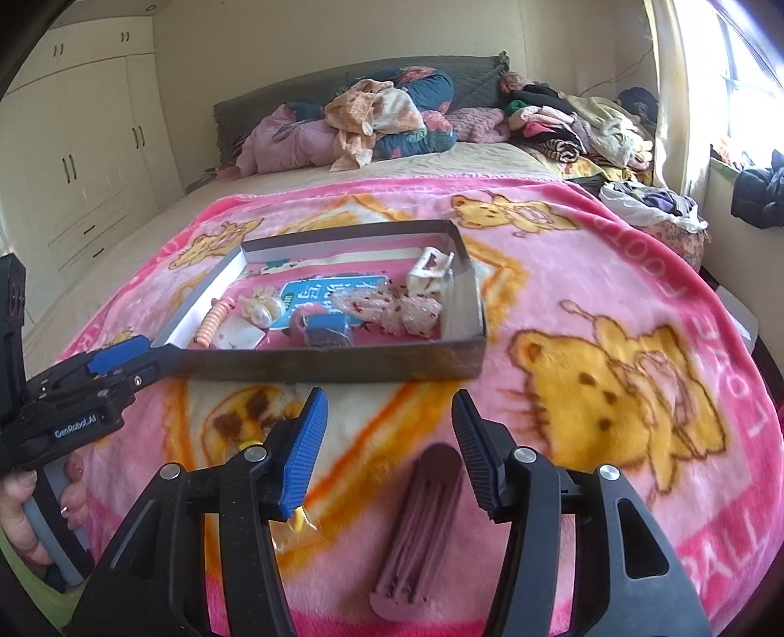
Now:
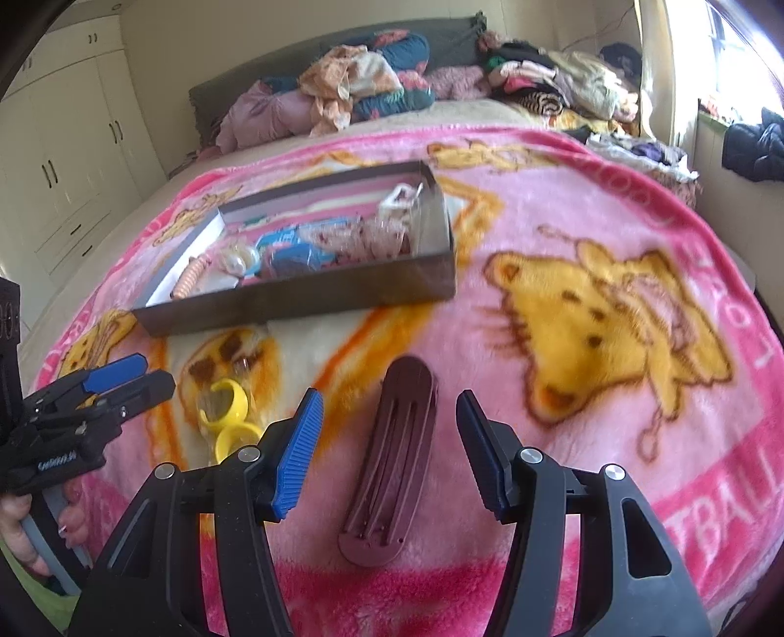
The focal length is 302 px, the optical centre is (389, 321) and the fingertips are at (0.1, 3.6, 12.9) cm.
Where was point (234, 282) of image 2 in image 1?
[260, 335]
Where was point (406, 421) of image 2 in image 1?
[434, 500]
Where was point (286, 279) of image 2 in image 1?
[321, 350]
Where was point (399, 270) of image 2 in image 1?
[432, 352]
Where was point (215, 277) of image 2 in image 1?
[240, 325]
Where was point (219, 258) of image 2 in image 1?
[243, 305]
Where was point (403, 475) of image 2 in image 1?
[429, 545]
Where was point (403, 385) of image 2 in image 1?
[434, 468]
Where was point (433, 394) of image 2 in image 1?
[460, 476]
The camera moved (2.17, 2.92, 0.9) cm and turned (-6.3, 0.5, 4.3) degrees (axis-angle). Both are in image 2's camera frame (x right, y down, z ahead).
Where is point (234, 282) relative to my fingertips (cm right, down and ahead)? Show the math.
Match in image 1: (260, 335)
Lens distortion: too large to triangulate
Depth ~ 25.1 cm
Right of the camera ~ -14.3 cm
Down from the camera ~ -3.6 cm
From the fingertips = (right, down, depth) - fingertips = (-14.3, -3.6, 25.1) - (0.1, 3.6, 12.9) = (-14.4, -7.2, 12.2) cm
Would closing now pinch that exact spot? no
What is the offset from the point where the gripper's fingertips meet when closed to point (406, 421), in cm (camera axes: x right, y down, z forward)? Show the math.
Match in image 1: (434, 500)
Lens distortion: too large to triangulate
Depth ~ 14.3 cm
Right of the camera ~ 0.9 cm
Down from the camera ~ 4.9 cm
From the fingertips = (right, down, depth) - fingertips = (0.9, 4.9, 14.3) - (0.1, 3.6, 12.9) = (0.8, 1.3, 1.4) cm
Would closing now pinch that exact spot? maybe
